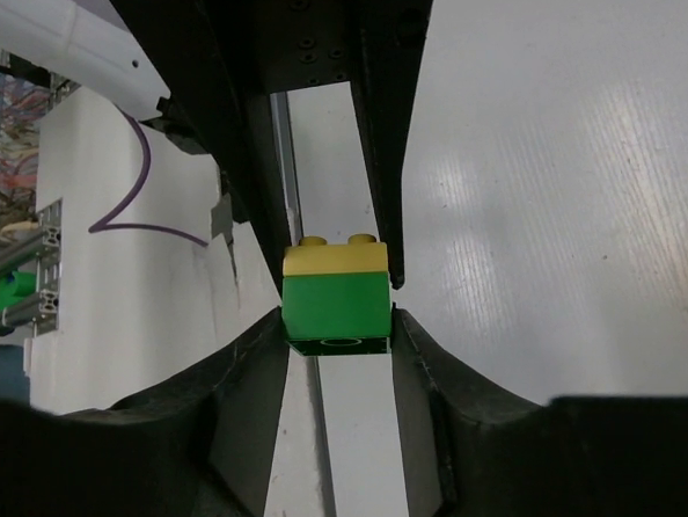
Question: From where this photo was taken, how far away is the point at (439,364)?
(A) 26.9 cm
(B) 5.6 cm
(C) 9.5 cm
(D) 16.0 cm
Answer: C

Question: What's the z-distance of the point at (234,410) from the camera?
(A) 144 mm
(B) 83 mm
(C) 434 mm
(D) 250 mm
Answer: B

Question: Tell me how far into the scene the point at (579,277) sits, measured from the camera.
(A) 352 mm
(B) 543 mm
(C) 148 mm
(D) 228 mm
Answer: A

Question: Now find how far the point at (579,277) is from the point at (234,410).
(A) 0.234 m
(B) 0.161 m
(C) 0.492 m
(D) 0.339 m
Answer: D

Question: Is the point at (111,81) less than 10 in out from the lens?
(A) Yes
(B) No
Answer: B

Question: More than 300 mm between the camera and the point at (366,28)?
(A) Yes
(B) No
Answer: B

